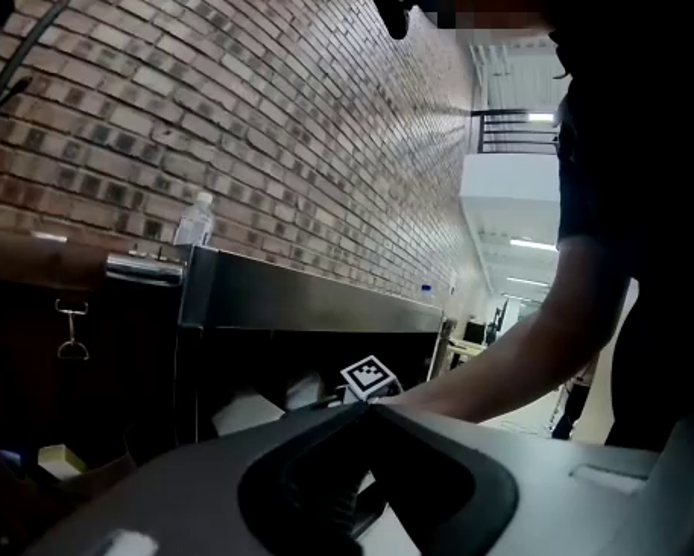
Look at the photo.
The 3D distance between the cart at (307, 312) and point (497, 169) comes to 9.7 ft.
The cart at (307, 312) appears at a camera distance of 1.0 ft.
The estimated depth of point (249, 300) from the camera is 0.8 ft.
